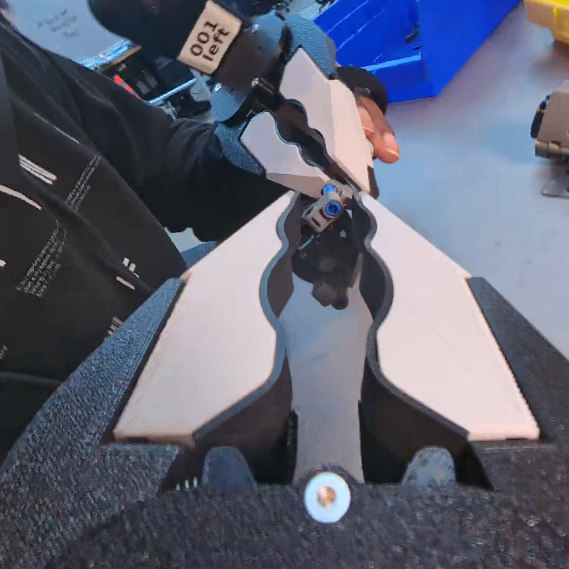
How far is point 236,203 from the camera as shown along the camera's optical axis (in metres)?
0.397

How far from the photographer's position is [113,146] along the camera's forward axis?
1.267ft

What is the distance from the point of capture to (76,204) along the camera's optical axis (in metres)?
0.300

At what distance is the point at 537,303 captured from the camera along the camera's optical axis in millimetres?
198

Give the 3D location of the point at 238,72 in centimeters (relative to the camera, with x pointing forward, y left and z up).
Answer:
(24.3, 2.8, 13.5)

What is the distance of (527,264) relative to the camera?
215mm

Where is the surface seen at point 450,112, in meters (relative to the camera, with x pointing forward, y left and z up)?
(0.370, -0.168, 0.176)

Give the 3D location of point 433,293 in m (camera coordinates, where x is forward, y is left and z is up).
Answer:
(0.088, -0.034, -0.001)

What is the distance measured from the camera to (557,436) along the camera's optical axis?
6.1 cm

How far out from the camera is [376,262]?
9.9cm

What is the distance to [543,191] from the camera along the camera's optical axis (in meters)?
0.240

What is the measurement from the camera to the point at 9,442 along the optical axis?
21.6 centimetres
